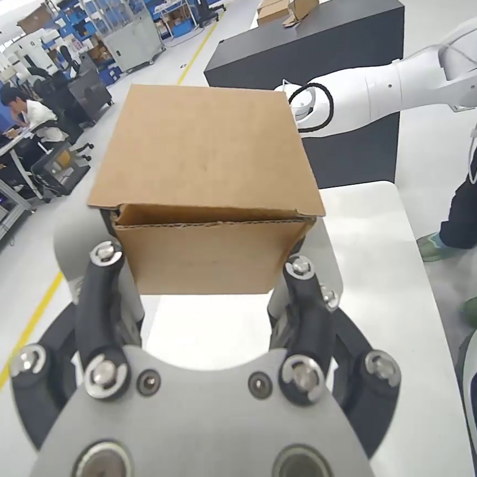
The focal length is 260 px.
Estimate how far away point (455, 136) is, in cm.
142.5
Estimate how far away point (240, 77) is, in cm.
107.6
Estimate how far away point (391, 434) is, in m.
0.35
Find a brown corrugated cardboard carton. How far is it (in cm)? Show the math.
Location: (205, 180)
Opposite edges: (91, 189), (317, 189)
Apparent span = 317 - 91 = 226 px
Actual span ≈ 8.1 cm
Depth = focal length × actual span / apparent span = 260 × 8.1 / 226 = 9.3 cm
